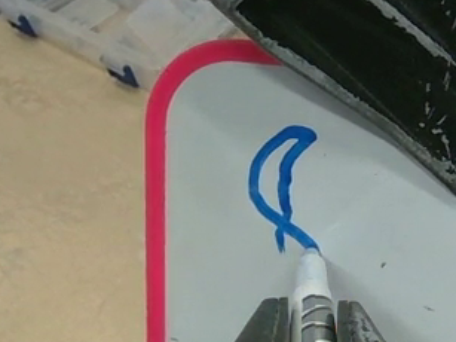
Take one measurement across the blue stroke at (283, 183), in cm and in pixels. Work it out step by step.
Real size ~ 3.2 cm
Opposite edges: (283, 128), (283, 250)
Size in the image = 250 - 128 = 122 px
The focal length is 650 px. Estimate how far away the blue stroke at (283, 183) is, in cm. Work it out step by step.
Depth = focal length * real size / size in the image = 650 * 3.2 / 122 = 17.0 cm
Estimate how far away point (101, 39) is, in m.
0.491
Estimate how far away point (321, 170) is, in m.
0.168
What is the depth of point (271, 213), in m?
0.169
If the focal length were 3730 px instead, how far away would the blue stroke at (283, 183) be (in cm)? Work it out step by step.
Depth = focal length * real size / size in the image = 3730 * 3.2 / 122 = 97.8 cm
